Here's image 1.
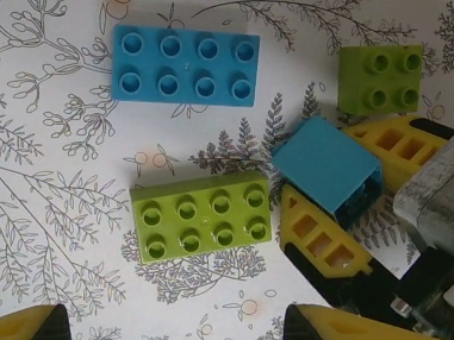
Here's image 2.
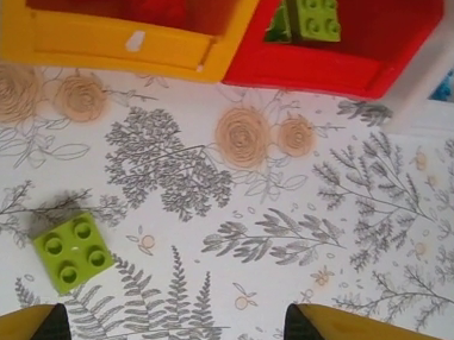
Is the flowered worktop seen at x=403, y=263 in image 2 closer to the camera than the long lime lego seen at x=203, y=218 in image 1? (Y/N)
N
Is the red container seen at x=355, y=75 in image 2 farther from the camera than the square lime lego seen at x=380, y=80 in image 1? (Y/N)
Y
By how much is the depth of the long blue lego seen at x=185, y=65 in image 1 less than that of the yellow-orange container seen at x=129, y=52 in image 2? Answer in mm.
41 mm
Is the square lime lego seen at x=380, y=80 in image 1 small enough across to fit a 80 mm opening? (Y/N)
Y
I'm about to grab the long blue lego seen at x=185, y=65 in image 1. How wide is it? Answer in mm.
Approximately 32 mm
